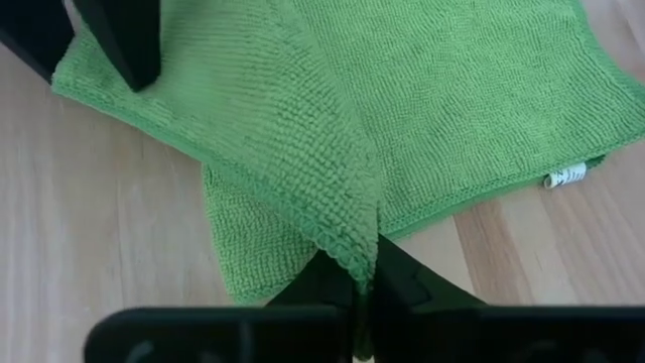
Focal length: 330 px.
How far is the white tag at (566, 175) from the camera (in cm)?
14.6
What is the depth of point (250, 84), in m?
0.10
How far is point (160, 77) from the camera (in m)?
0.12
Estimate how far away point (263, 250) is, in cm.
11.8
